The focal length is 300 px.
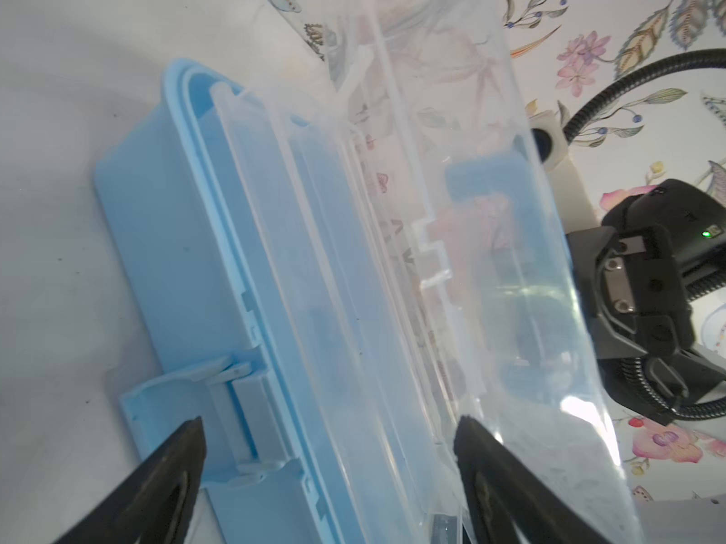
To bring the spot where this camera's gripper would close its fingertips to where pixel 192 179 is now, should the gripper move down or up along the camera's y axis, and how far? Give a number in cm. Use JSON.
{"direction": "up", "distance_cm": 7.8}

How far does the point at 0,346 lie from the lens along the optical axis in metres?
0.092

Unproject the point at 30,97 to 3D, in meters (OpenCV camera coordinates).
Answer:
(-0.143, -0.070, 0.115)

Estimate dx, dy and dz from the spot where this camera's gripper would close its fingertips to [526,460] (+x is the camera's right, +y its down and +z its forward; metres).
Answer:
(0.098, 0.047, 0.084)

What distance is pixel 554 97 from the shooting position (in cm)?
59.8

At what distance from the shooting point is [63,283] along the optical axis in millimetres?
111

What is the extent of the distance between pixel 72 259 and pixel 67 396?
5.1 centimetres

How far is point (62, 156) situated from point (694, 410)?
429mm

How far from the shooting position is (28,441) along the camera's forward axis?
0.307 ft

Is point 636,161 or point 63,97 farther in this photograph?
point 636,161

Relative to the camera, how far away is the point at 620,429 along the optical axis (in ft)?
2.170

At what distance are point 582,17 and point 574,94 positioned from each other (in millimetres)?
119

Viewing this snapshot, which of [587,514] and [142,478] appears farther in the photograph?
[587,514]

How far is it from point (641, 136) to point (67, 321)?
0.790 meters

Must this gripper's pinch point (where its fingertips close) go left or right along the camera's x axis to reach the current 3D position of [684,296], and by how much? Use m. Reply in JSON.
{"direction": "right", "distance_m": 0.178}

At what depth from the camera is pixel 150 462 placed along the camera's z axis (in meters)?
0.071

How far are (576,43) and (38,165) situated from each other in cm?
76.8

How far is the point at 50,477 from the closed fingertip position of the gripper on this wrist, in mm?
100

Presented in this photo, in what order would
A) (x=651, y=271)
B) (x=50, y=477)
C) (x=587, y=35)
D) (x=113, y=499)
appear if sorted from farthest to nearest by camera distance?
(x=587, y=35) → (x=651, y=271) → (x=50, y=477) → (x=113, y=499)

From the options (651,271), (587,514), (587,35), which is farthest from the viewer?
(587,35)

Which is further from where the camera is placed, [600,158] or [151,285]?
[600,158]

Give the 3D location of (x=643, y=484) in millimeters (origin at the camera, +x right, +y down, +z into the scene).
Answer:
(545, 390, 671)

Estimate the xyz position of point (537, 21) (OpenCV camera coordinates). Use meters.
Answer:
(0.315, -0.430, 0.582)

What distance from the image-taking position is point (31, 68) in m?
0.117

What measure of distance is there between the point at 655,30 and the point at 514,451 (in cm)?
71.2

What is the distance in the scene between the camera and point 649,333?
0.583 ft

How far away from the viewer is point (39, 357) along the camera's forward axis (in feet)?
0.329
